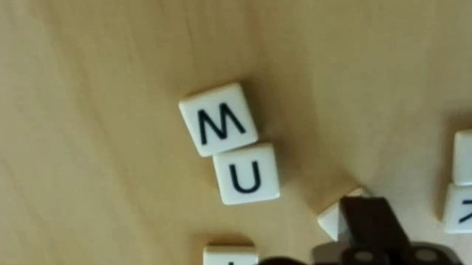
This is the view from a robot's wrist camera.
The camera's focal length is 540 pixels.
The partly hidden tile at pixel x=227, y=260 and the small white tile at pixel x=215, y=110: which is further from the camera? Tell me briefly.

The partly hidden tile, I'd say.

